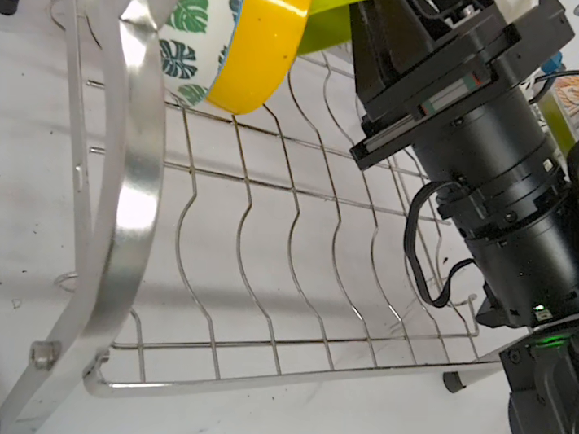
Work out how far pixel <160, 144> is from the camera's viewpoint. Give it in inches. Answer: I'd say 5.7 inches.
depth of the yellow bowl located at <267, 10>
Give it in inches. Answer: I'd estimate 9.5 inches.
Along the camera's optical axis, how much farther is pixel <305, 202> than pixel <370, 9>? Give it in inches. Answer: That's about 5.4 inches.
